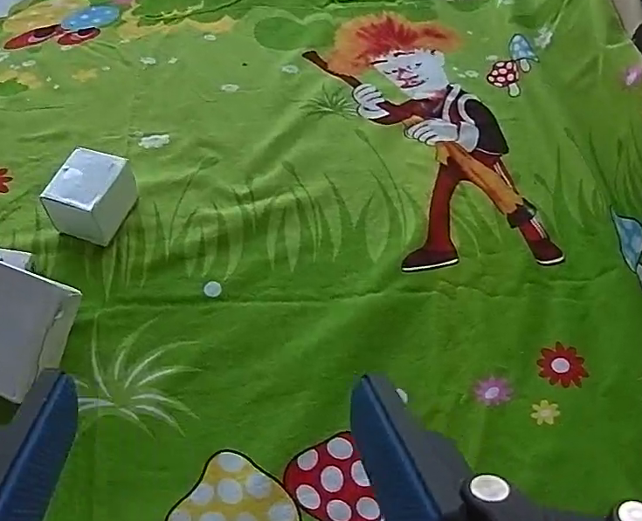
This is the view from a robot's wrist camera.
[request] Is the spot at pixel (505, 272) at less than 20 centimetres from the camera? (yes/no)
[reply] No.
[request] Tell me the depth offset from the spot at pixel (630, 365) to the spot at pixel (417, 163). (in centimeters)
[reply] About 6.6 centimetres.
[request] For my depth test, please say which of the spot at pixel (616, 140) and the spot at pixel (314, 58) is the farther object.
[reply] The spot at pixel (314, 58).
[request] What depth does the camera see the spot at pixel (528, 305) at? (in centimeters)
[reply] About 32.1 centimetres.
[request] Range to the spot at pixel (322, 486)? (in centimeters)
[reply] About 25.9 centimetres.
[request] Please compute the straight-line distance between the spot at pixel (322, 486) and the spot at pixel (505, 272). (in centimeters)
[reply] About 17.2 centimetres.
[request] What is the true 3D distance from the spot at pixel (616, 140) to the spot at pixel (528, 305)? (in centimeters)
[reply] About 14.8 centimetres.
